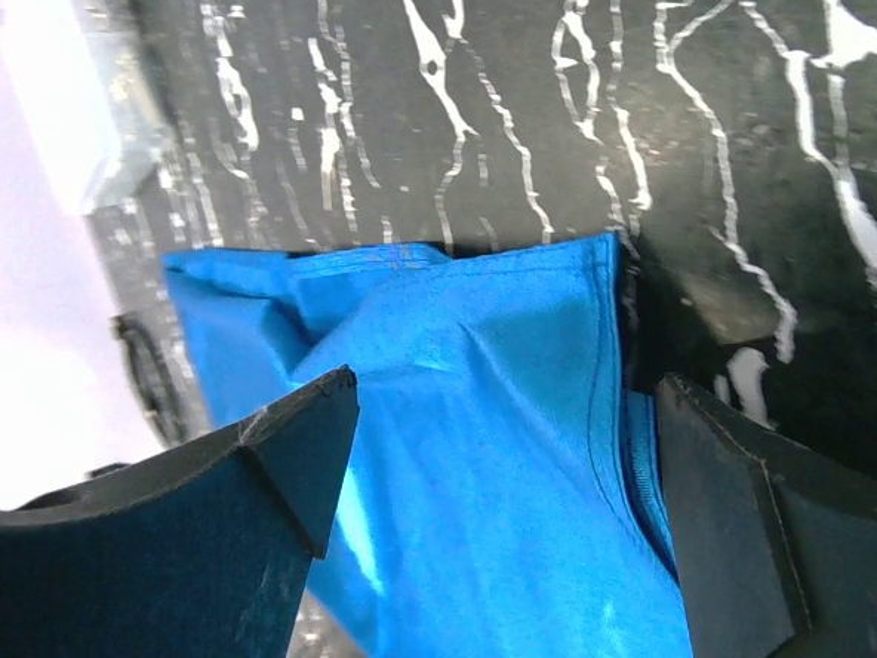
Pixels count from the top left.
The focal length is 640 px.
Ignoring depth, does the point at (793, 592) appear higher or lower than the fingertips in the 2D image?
lower
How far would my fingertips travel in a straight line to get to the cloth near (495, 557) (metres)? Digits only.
0.112
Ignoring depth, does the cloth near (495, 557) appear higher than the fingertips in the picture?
no
